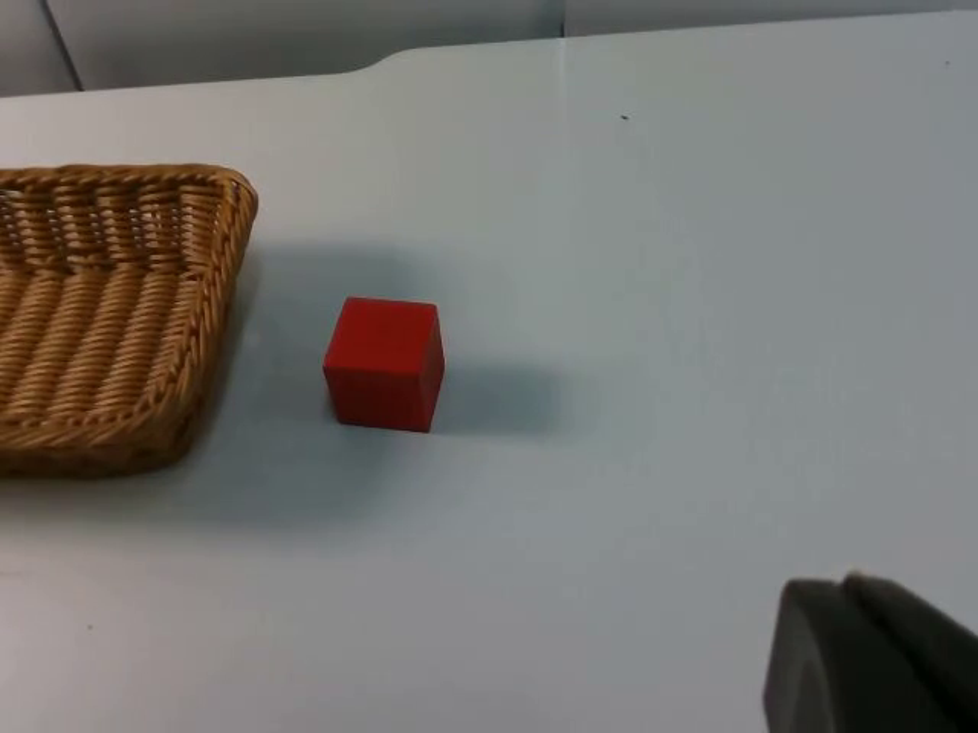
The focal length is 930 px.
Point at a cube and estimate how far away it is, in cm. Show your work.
Location: (384, 365)
Edge pixels: (377, 426), (390, 300)
Apparent span = √((390 − 377)² + (426 − 300)²) = 127 px
True span ≈ 6.5 cm
Distance from the camera = focal length × true span / apparent span = 930 × 6.5 / 127 = 47.6 cm
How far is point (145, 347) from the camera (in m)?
0.517
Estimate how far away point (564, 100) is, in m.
0.681
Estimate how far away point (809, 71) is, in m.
0.688
